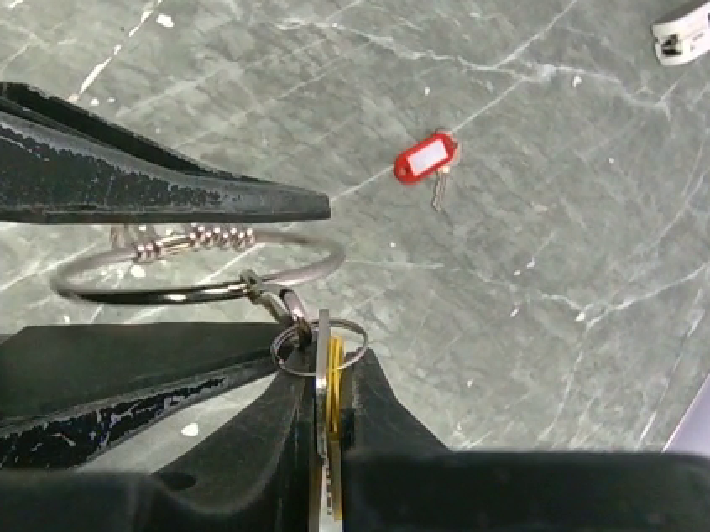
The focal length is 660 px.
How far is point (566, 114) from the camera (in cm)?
51.7
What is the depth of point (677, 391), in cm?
65.0
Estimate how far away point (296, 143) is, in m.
0.416
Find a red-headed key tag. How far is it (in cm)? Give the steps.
Pixel: (437, 151)
Edges: (395, 175), (455, 141)
Span in the image = √((455 − 395)² + (175 − 141)²) = 69 px
Actual span ≈ 5.1 cm
Depth = focal length × actual span / span in the image = 660 × 5.1 / 69 = 48.8 cm
